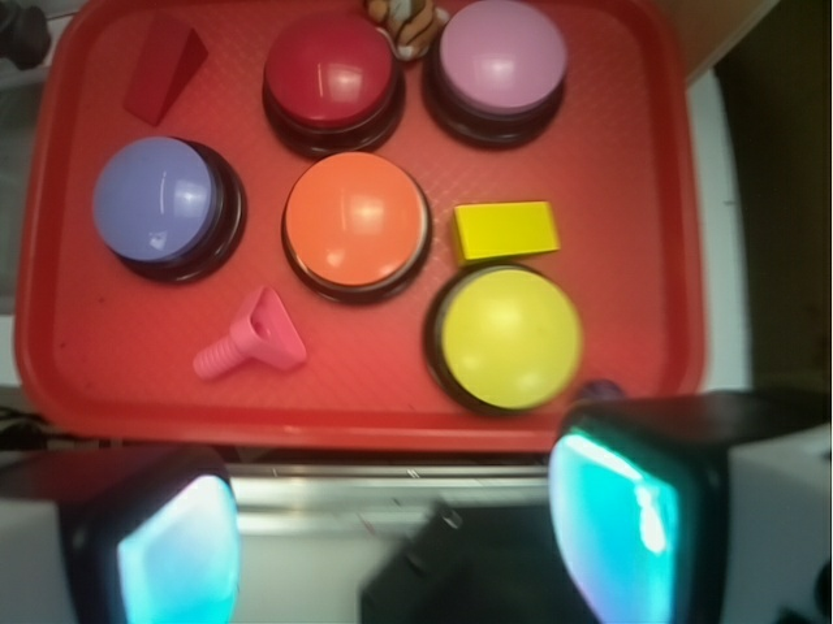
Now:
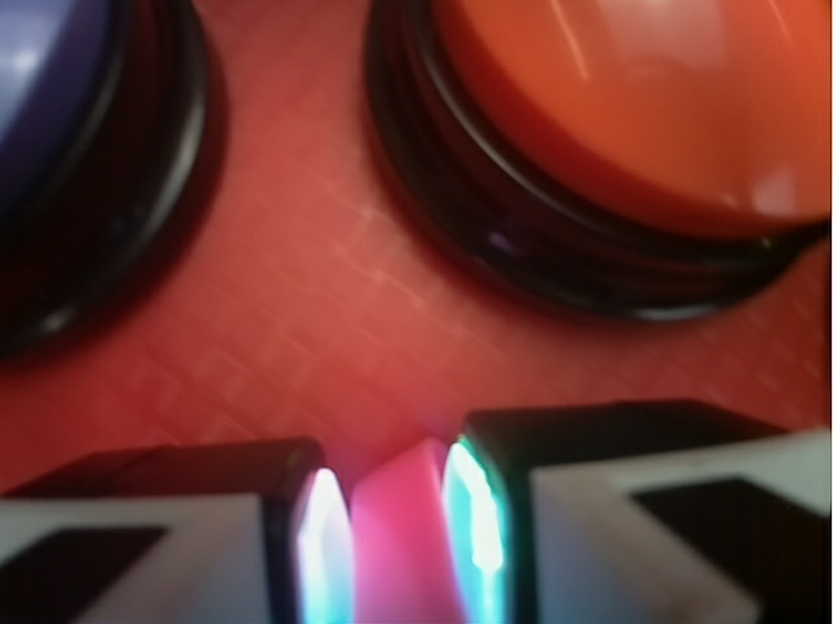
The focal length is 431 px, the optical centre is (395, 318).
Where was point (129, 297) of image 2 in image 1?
[210, 268]
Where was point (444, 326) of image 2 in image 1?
[296, 294]
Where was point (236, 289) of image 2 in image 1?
[241, 272]
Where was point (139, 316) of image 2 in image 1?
[212, 274]
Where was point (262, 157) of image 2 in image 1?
[255, 234]
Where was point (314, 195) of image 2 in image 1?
[268, 248]
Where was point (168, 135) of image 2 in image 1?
[229, 228]
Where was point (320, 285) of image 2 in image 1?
[264, 275]
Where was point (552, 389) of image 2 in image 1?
[322, 318]
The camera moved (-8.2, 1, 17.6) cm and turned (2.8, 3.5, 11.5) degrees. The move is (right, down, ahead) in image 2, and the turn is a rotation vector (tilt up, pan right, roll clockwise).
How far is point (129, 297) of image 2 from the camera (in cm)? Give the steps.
Match in image 1: (210, 268)
Lens distortion: too large to triangulate
Depth by eye ≈ 7.3 cm
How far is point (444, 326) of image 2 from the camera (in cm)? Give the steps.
Match in image 1: (296, 294)
Lens distortion: small
Corrected for the turn = (296, 294) rotated by (-2.8, -3.5, -11.5) degrees = (267, 338)
Shift in x = 267 - 444 = -177 px
Pixels from centre = 267 - 395 = -128 px
Depth = (focal length · move right - pixels from centre · move ahead) / shift = (431 · (-8.2) - (-128) · 17.6) / (-177) = (-3534.2 - (-2252.8)) / (-177) = -1281.4 / (-177) = 7.2 cm
